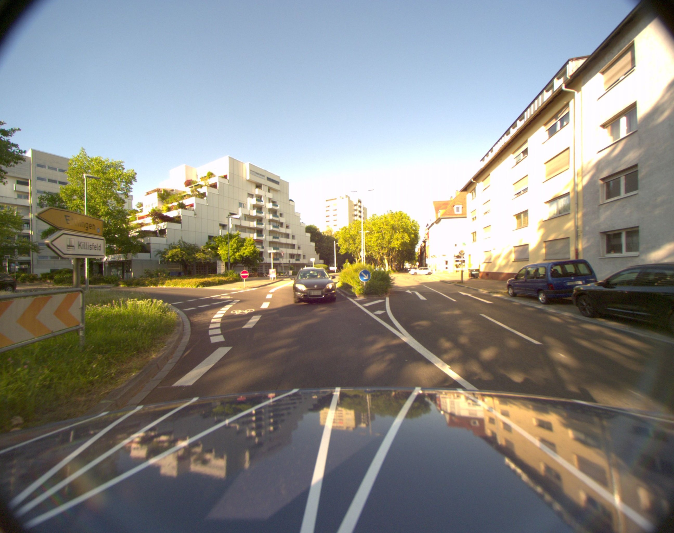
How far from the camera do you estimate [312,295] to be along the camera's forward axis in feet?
29.8

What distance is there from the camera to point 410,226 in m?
68.5

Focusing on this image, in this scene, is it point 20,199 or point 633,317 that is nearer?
point 633,317

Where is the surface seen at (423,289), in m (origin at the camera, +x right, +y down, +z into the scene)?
(6.08, 1.48, 16.92)

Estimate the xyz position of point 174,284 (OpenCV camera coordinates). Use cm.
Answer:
(-1375, 127, 1986)

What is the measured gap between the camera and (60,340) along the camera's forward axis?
3387 mm

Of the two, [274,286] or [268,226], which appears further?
[268,226]

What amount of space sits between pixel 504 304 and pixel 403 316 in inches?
251

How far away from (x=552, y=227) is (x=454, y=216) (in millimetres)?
33760

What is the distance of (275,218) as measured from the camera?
60179 mm

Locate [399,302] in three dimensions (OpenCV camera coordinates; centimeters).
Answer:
(269, 146, 1039)

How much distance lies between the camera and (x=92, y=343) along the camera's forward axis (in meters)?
4.15

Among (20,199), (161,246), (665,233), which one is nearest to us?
(665,233)

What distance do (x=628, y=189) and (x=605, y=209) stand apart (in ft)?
8.39

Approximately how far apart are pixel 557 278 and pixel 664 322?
484 cm

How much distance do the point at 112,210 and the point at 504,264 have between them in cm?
4934

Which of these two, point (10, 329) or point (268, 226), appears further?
point (268, 226)

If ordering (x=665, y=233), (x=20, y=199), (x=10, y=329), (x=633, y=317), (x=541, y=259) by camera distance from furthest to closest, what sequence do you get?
(x=20, y=199) > (x=541, y=259) > (x=665, y=233) > (x=633, y=317) > (x=10, y=329)

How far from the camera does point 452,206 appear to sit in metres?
49.2

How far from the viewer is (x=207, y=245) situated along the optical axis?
4467cm

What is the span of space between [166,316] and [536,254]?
74.7 feet

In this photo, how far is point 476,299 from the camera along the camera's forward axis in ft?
39.1

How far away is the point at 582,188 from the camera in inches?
530
